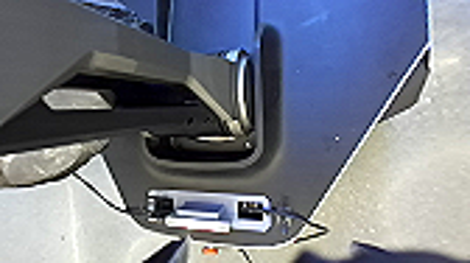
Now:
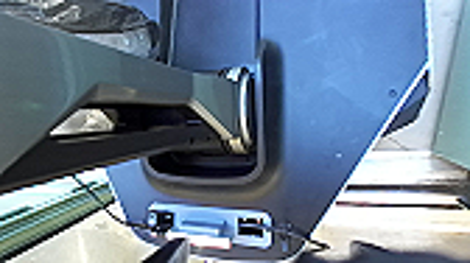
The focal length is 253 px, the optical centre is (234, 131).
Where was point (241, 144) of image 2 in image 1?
[242, 129]
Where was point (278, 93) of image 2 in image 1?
[276, 79]
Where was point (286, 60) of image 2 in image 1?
[283, 44]
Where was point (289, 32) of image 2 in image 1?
[285, 16]
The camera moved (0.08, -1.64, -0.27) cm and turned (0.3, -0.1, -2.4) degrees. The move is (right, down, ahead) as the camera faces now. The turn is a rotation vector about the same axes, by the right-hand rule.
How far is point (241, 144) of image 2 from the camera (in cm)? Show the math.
Same point in image 1: (242, 129)
Lens distortion: small
With the camera's turn undone = (242, 129) rotated by (-0.3, 0.1, 2.4) degrees = (242, 131)
Shift in y = 131 − 144 = -13 px
Pixels from centre = 131 − 131 = 0 px
Depth = (focal length × move down − pixels from centre × move ahead) ÷ shift = (253 × (-1.64) − 0 × (-0.27)) ÷ (-13) = (-414.92 − 0) ÷ (-13) = -414.92 ÷ (-13) = 31.9 cm
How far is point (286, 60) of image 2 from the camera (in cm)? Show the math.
Same point in image 1: (283, 44)
Lens distortion: small
With the camera's turn undone = (283, 44) rotated by (-0.3, 0.1, 2.4) degrees = (287, 48)
Shift in y = 48 − 60 = -12 px
Pixels from centre = 48 − 131 = -83 px
Depth = (focal length × move down − pixels from centre × move ahead) ÷ shift = (253 × (-1.64) − (-83) × (-0.27)) ÷ (-12) = (-414.92 − 22.41) ÷ (-12) = -437.33 ÷ (-12) = 36.4 cm
